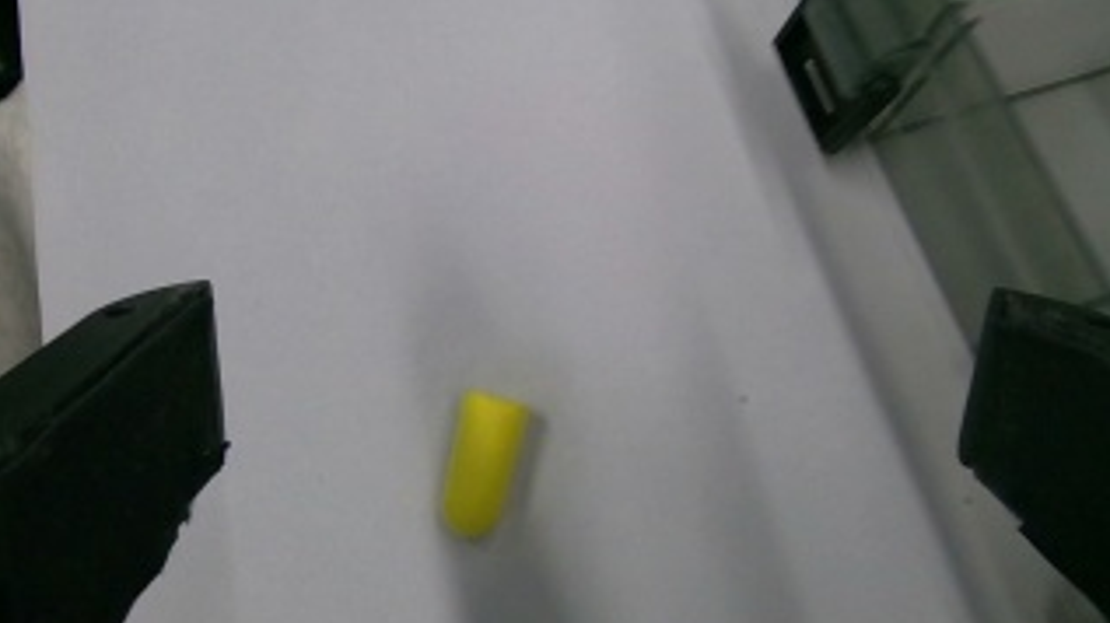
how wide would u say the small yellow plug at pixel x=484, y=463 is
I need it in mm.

12 millimetres

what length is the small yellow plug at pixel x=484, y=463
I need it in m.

0.025 metres

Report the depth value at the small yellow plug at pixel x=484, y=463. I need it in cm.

13.2 centimetres

